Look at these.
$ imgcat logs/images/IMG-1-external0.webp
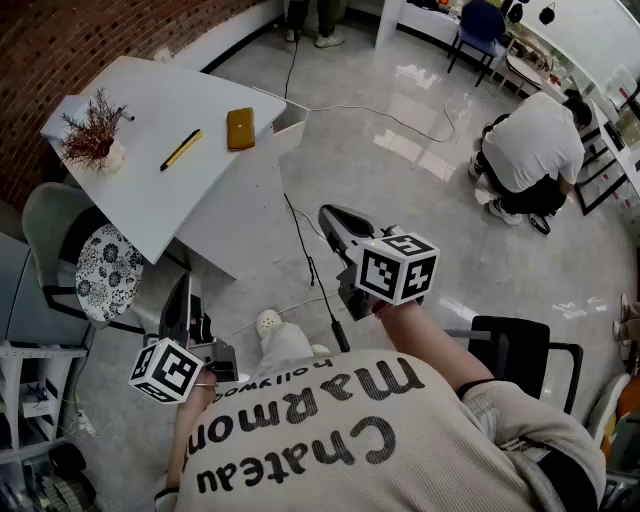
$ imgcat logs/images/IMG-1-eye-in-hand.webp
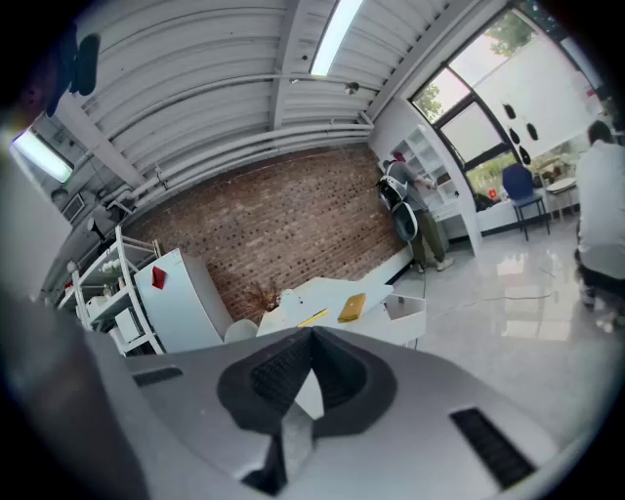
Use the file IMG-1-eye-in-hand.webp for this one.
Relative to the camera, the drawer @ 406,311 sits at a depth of 0.69 metres.
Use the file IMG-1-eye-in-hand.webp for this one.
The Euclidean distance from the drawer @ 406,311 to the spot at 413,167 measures 2.40 metres.
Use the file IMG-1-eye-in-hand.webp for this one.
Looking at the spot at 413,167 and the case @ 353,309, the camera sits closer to the case @ 353,309.
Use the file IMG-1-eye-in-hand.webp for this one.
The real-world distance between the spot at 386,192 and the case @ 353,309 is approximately 1.72 metres.
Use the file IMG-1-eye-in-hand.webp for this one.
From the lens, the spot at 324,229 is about 2.00 metres away.
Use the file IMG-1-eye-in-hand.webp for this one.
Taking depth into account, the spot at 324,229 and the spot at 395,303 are 1.41 metres apart.
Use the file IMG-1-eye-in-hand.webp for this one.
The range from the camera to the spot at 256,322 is 1.58 metres.
